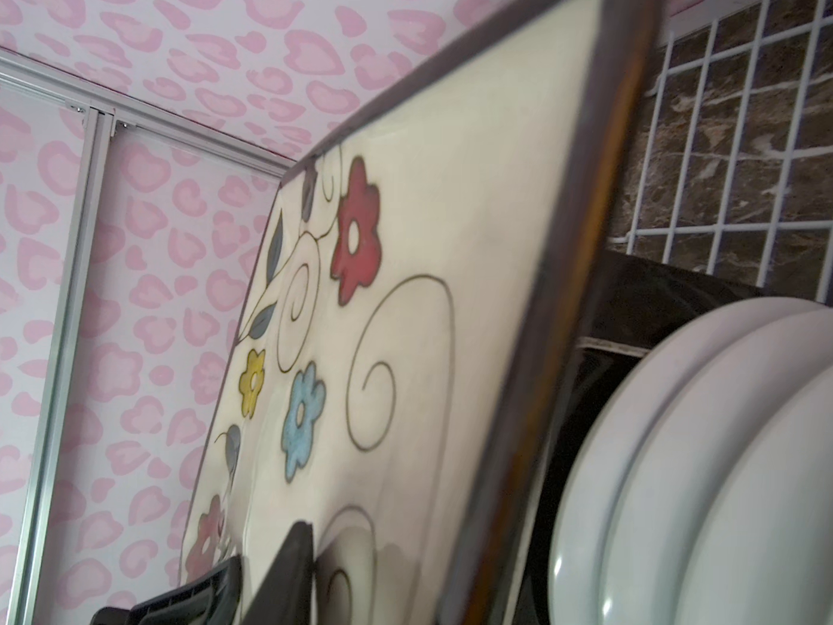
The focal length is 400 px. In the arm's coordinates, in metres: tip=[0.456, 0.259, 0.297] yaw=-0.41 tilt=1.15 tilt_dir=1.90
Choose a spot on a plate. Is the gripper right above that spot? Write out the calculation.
Plate: at (813, 478)
Where the gripper would land: (363, 543)
Error right in the image ~ 0.057 m
Error up in the image ~ 0.013 m
Image right, in the arm's axes = (cos(yaw), sin(yaw)) = (cos(-0.41), sin(-0.41)) = (0.917, -0.399)
Image up, in the arm's axes = (-sin(yaw), cos(yaw)) = (0.399, 0.917)
Move = error right * image right + error up * image up = 0.057 * (0.917, -0.399) + 0.013 * (0.399, 0.917) = (0.057, -0.011) m
New position = tip + move = (0.456, 0.259) + (0.057, -0.011) = (0.513, 0.248) m
Length of the move = sqrt(0.057**2 + (-0.011)**2) = 0.058 m
Lined up (within 0.02 m)? 0.058 >= 0.02, so no
